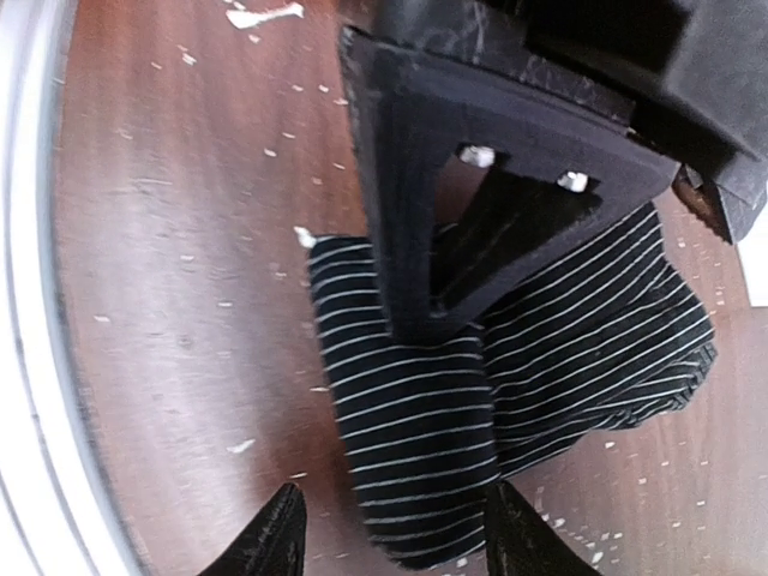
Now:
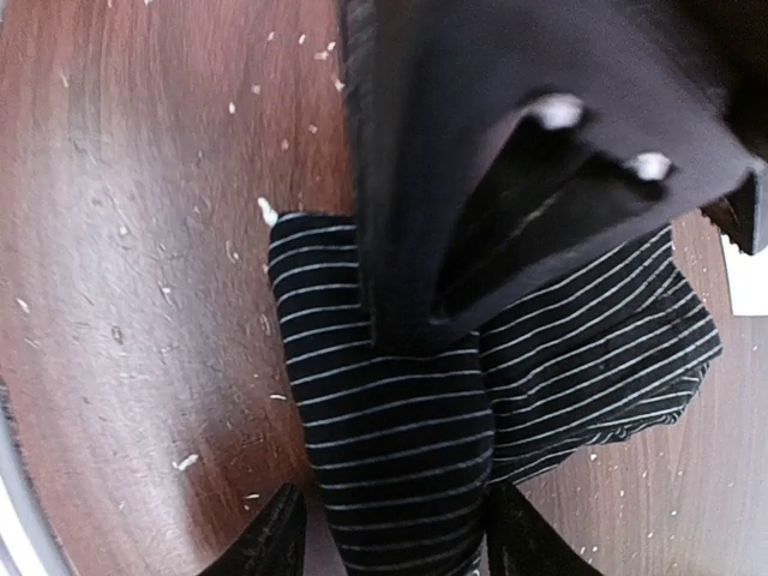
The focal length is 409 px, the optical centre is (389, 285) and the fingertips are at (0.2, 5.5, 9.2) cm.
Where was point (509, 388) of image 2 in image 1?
[513, 373]
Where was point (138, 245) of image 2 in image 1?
[200, 269]
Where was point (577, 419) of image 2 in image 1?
[577, 400]
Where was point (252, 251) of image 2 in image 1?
[293, 270]
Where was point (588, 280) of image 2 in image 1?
[582, 277]
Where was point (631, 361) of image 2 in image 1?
[625, 348]
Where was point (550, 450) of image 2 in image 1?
[559, 432]
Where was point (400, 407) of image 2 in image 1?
[408, 383]
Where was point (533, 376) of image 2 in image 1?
[534, 363]
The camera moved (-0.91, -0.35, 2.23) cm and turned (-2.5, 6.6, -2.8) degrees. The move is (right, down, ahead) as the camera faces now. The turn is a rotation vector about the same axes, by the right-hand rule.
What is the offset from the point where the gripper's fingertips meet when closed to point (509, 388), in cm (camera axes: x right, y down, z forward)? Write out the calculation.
Same point in image 1: (513, 373)
Lens distortion: small
Corrected for the turn = (513, 373) rotated by (2.5, -6.6, 2.8) degrees = (458, 357)
Shift in x = 458 - 509 = -51 px
Pixels from centre = 458 - 389 = 69 px
Depth = (focal length * move right - pixels from centre * move ahead) / shift = (409 * (-0.91) - 69 * 2.23) / (-51) = (-372.19 - 153.87) / (-51) = -526.06 / (-51) = 10.3 cm
Right of the camera: about 3.2 cm
Down from the camera: about 2.7 cm
Offset = (right, down, depth) - fingertips = (3.2, 2.7, 10.3) - (0.2, 5.5, 9.2) = (3.0, -2.8, 1.1) cm
Is that point where the fingertips would close? no
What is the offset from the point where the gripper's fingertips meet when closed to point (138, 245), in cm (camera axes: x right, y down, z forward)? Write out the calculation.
Same point in image 1: (200, 269)
Lens distortion: too large to triangulate
Depth: about 9.7 cm
Right of the camera: about -6.8 cm
Down from the camera: about -1.1 cm
Offset = (right, down, depth) - fingertips = (-6.8, -1.1, 9.7) - (0.2, 5.5, 9.2) = (-7.0, -6.6, 0.5) cm
Is that point where the fingertips would close? no
